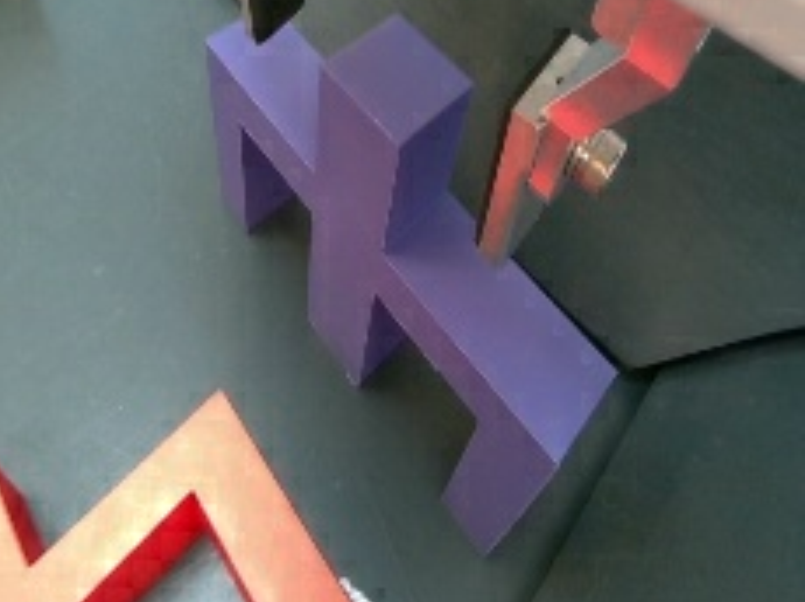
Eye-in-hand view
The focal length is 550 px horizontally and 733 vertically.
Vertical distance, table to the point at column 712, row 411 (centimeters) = 2.6
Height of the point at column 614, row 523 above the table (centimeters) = 1.8
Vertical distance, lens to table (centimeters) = 19.8
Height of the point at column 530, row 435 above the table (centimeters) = 6.7
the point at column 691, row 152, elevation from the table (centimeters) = 5.8
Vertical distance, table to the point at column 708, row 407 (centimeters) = 2.4
